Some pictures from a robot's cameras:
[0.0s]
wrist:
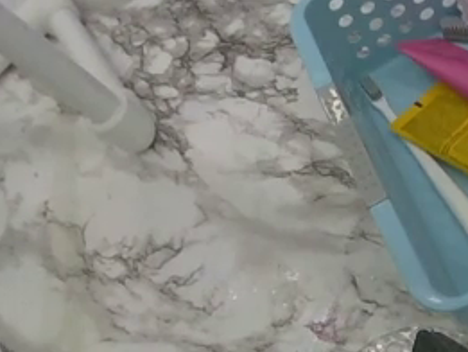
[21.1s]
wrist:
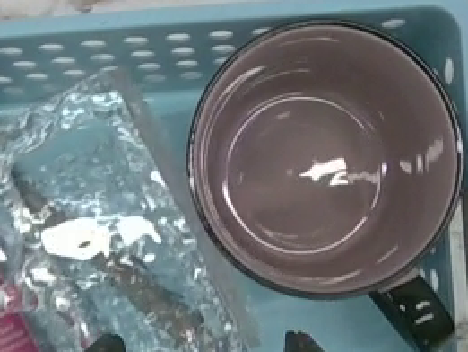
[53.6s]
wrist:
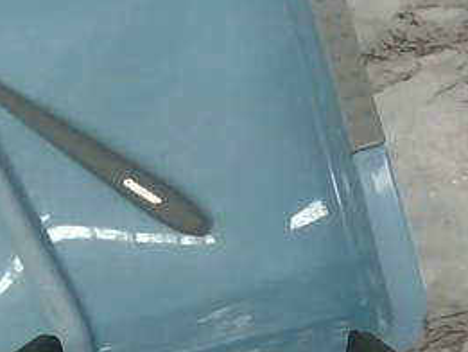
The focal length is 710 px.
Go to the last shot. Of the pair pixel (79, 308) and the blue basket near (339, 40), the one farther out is pixel (79, 308).
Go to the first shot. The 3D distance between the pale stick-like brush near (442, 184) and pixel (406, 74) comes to 8.6 cm.
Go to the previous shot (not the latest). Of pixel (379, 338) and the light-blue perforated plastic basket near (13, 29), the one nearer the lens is the light-blue perforated plastic basket near (13, 29).
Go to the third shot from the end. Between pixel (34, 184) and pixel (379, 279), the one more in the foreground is pixel (379, 279).
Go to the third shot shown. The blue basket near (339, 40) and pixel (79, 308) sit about 17.0 cm from each other.
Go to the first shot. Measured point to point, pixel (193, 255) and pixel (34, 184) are 18.3 cm apart.
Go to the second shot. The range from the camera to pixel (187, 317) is 22.1 cm.
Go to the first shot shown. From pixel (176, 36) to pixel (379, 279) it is 27.7 cm.
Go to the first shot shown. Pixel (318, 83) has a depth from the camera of 38.9 cm.
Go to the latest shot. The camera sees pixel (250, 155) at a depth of 30.7 cm.
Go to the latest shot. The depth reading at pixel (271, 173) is 30.5 cm.
